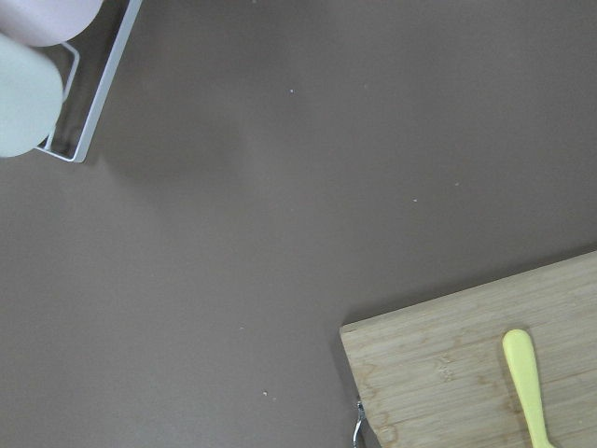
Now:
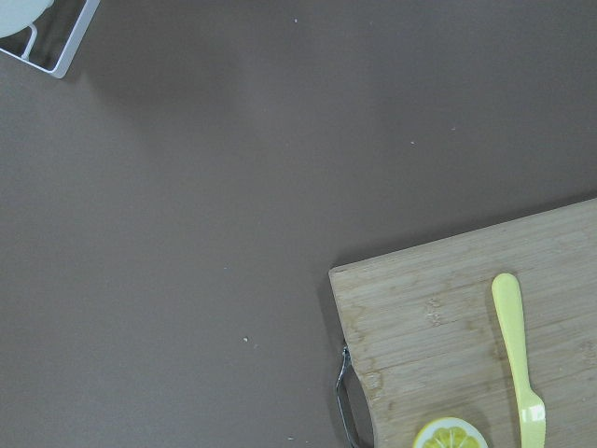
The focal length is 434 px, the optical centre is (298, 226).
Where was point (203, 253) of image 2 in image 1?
[220, 316]
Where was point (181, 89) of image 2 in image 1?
[189, 164]
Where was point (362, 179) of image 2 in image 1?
[367, 239]
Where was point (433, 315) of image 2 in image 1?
[444, 371]
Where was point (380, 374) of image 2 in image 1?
[394, 428]
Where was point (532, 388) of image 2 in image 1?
[550, 441]
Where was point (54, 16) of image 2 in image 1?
[69, 108]
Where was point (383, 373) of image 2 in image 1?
[398, 427]
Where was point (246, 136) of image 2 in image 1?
[253, 204]
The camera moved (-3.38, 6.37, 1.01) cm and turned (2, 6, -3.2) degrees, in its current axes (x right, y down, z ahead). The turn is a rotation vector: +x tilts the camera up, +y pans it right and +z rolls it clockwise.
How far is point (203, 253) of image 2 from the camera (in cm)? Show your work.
In image 1: (220, 316)
Lens distortion: small
Corrected for the turn = (220, 316) rotated by (-2, -6, 3.2) degrees = (166, 328)
Parallax in y = 328 − 253 = 75 px
Pixels from centre = 328 − 226 = 102 px
Depth = (focal length × move down − pixels from centre × move ahead) ÷ parallax = (434 × 6.37 − 102 × 1.01) ÷ 75 = (2764.58 − 103.02) ÷ 75 = 2661.56 ÷ 75 = 35.5 cm
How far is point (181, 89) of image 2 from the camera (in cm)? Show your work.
In image 1: (189, 164)
Lens distortion: small
Corrected for the turn = (189, 164) rotated by (-2, -6, 3.2) degrees = (143, 170)
Parallax in y = 170 − 89 = 81 px
Pixels from centre = 170 − 226 = -56 px
Depth = (focal length × move down − pixels from centre × move ahead) ÷ parallax = (434 × 6.37 − (-56) × 1.01) ÷ 81 = (2764.58 − (-56.56)) ÷ 81 = 2821.14 ÷ 81 = 34.8 cm
